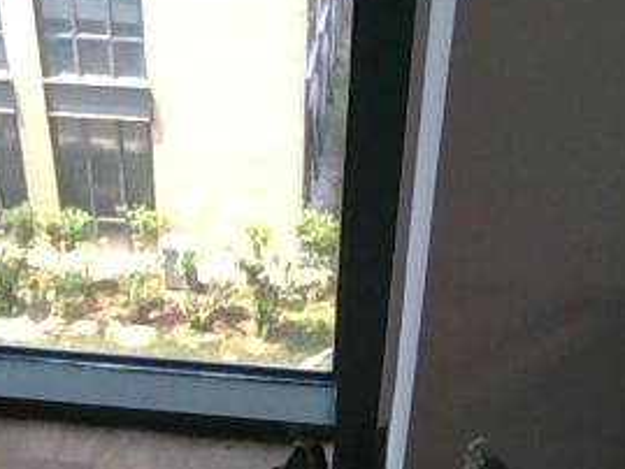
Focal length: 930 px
In camera coordinates, pixel x=3, y=284 has a depth of 1256mm.
Between pixel x=523, y=154 and pixel x=379, y=219, the one that lies farther from the camera is pixel x=379, y=219.
Pixel x=451, y=114 lies at roughly 595mm from the camera.
